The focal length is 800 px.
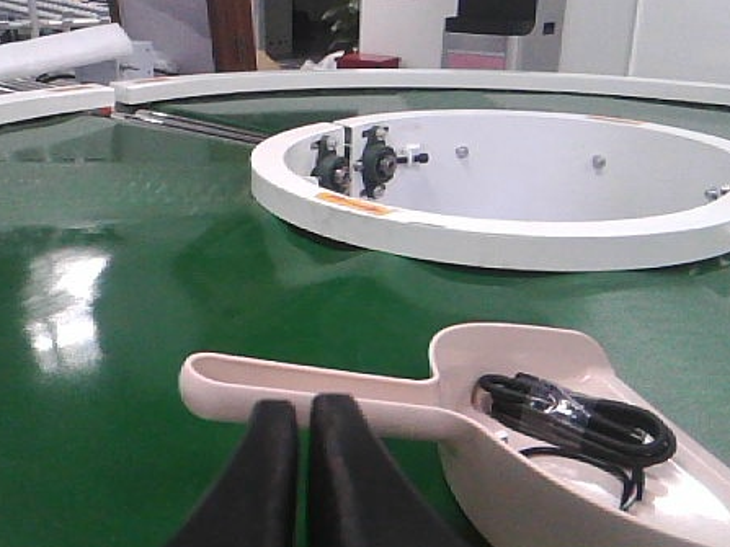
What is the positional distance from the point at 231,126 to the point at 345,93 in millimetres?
423

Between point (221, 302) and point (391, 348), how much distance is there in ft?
0.475

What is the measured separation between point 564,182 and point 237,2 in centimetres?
112.1

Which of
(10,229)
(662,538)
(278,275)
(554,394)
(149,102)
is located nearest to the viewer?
(662,538)

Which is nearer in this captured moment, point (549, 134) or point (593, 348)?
point (593, 348)

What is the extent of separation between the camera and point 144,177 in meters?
0.968

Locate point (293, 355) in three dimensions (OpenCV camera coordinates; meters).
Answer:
(-0.049, 0.055, 0.543)

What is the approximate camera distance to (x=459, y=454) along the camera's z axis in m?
0.370

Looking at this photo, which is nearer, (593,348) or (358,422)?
(358,422)

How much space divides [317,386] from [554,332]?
21.3 cm

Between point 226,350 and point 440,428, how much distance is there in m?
0.227

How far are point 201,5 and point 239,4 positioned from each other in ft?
0.326

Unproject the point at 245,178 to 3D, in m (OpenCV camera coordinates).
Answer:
(-0.145, -0.115, 0.969)

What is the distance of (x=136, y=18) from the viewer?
2.176 m

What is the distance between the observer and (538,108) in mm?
1517

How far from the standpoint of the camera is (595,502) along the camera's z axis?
0.312 meters

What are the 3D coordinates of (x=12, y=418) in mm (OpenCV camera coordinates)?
(-200, 83, 449)

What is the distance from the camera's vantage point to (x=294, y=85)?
1.652 metres

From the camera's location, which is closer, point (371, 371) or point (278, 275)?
point (371, 371)

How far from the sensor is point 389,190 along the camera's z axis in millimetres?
1199

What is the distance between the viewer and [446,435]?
35.7 centimetres

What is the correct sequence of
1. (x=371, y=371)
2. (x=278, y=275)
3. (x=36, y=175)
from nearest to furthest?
(x=371, y=371) < (x=278, y=275) < (x=36, y=175)

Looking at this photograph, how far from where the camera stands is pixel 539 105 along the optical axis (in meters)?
1.565
